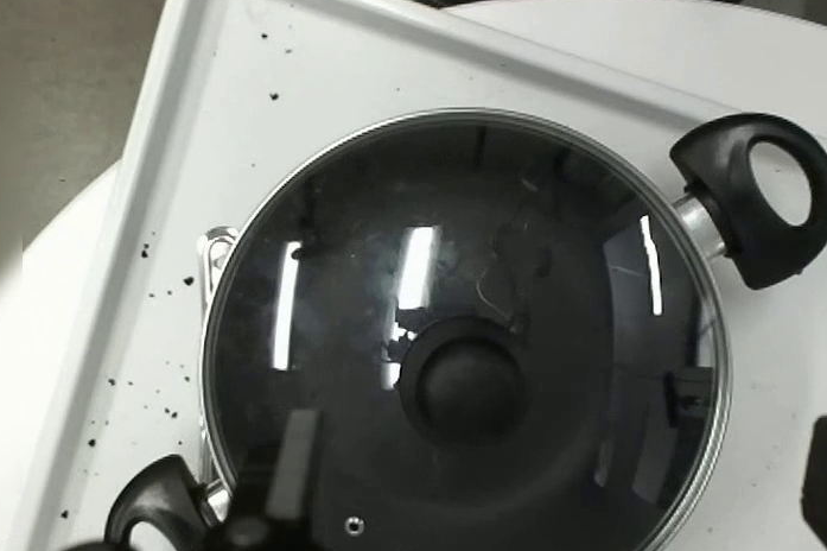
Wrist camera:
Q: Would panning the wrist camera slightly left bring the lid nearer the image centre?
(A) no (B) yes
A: (A) no
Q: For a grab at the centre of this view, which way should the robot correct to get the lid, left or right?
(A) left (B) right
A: (B) right
